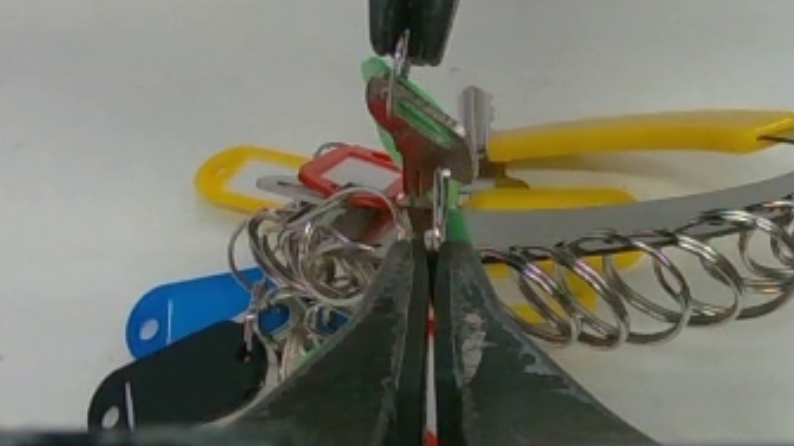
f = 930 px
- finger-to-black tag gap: 98 mm
